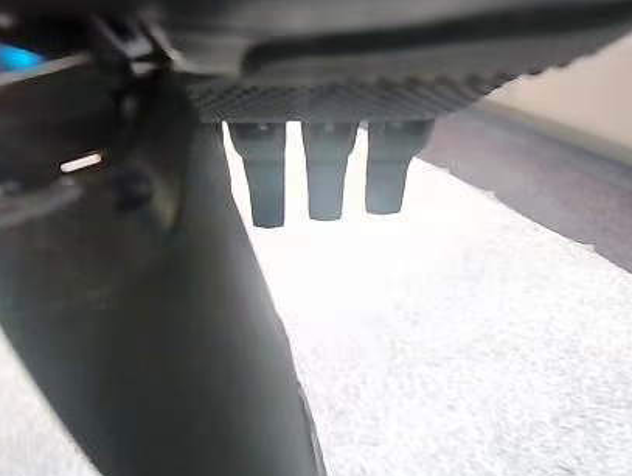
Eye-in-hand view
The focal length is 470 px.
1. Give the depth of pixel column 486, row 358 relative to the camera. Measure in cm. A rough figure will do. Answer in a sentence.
The z-distance from the camera to pixel column 486, row 358 is 52cm.
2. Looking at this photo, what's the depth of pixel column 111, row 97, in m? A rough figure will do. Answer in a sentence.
From the viewpoint of this photo, pixel column 111, row 97 is 0.06m away.
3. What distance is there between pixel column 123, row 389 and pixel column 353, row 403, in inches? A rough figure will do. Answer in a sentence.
The Euclidean distance from pixel column 123, row 389 to pixel column 353, row 403 measures 19in.
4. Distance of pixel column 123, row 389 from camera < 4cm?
nope
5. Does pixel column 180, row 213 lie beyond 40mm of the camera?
yep
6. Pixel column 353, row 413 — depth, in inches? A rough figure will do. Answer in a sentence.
The distance between the lens and pixel column 353, row 413 is 20in.
